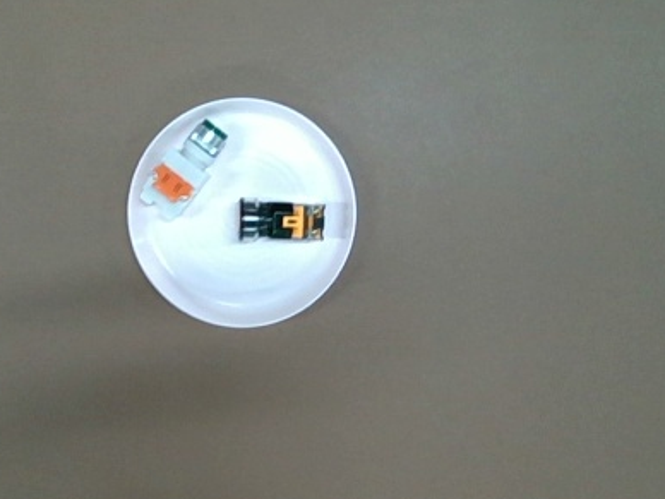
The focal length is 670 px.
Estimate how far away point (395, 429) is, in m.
0.570
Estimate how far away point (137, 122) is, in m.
0.547
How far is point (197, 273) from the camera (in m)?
0.558
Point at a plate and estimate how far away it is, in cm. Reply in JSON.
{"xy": [227, 282], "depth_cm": 55.8}
